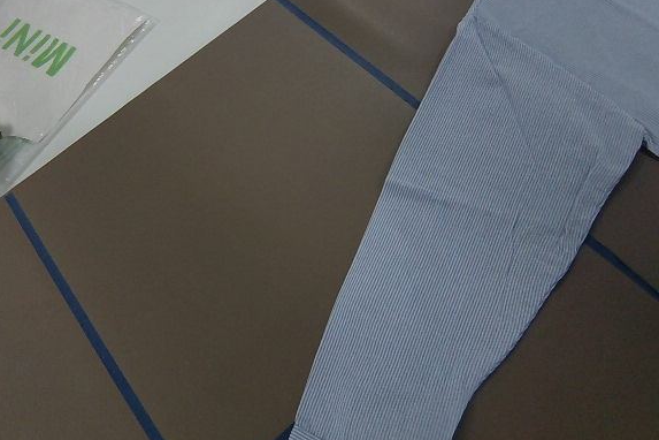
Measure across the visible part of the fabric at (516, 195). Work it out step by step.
True span: about 18.7 cm
Endpoints: (404, 140), (588, 230)
Span in the image = sqrt((588 - 404)^2 + (230 - 140)^2) = 205 px
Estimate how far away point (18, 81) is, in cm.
83.2
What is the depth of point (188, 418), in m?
0.464
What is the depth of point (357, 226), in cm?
51.9
